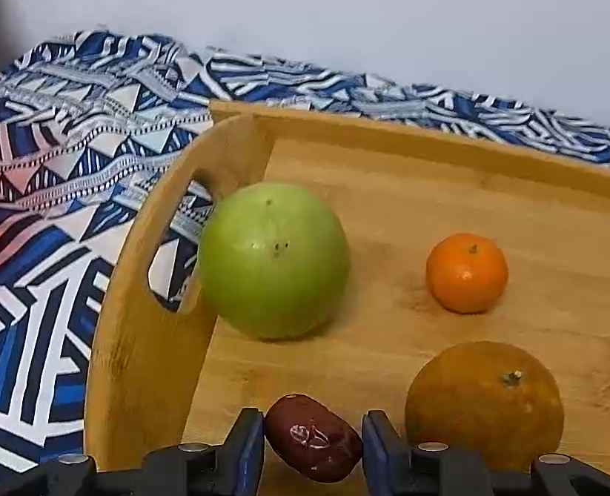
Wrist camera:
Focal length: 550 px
how far is it the point at 553,480 to the point at 534,417
(in millimeters) Just the number.
Answer: 69
What's nearer the camera in this picture, the point at 105,131 or the point at 171,429?
Answer: point at 171,429
How far is the point at 105,131 away from the point at 171,429 (millimeters)? Just the number.
Answer: 234
Not the pixel distance, the real one: how far is the point at 609,403 from the point at 98,30 (millimeters)? Just the number.
Answer: 551
I'd like the distance from the camera to the point at 553,480. (in millimeters) Just the number.
Answer: 83
State how much farther from the camera the point at 609,403 is than the point at 534,417. (in millimeters) Just the number.
Answer: 54
